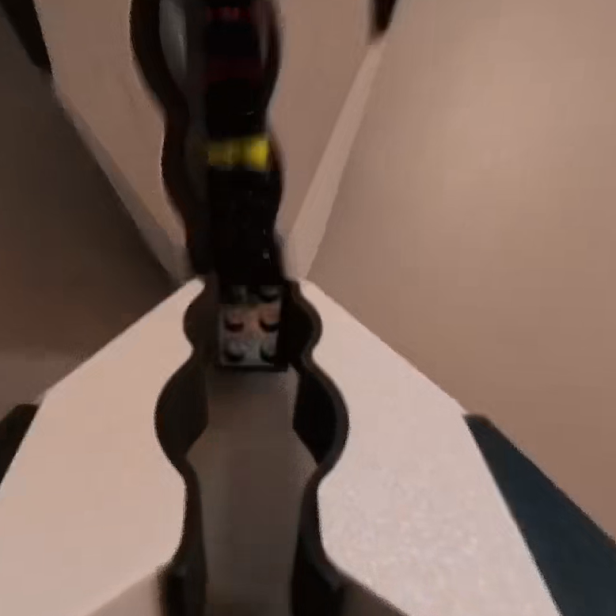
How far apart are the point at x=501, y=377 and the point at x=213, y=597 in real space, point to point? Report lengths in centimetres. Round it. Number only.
9
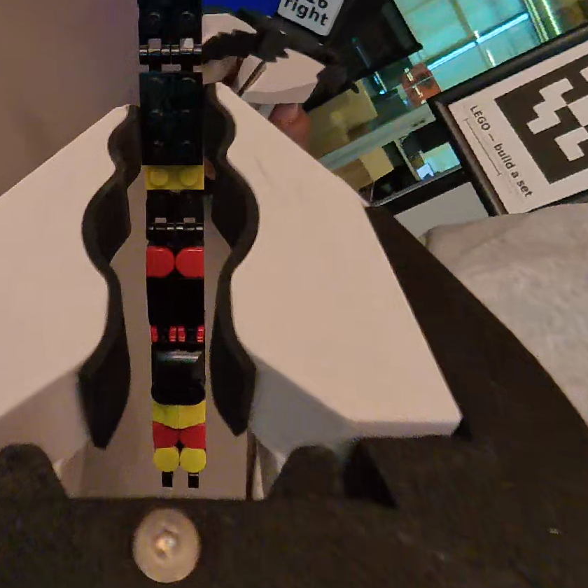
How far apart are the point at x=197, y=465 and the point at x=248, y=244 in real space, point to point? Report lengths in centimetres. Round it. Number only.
10
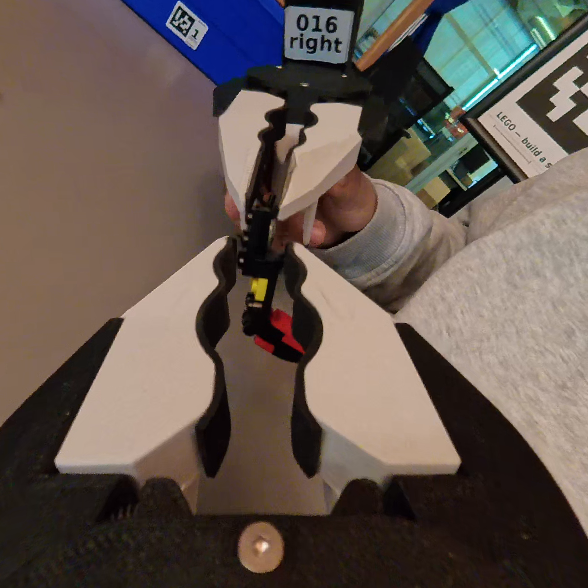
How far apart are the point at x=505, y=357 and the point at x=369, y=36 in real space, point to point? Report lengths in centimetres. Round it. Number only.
553
